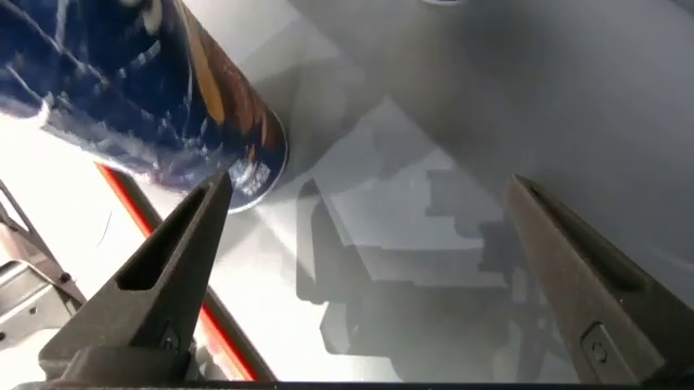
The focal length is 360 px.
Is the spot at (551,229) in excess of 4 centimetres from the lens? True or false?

true

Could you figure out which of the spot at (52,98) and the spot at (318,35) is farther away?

the spot at (318,35)

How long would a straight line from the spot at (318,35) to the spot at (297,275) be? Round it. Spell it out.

fifteen centimetres

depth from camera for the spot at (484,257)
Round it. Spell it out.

eighteen centimetres

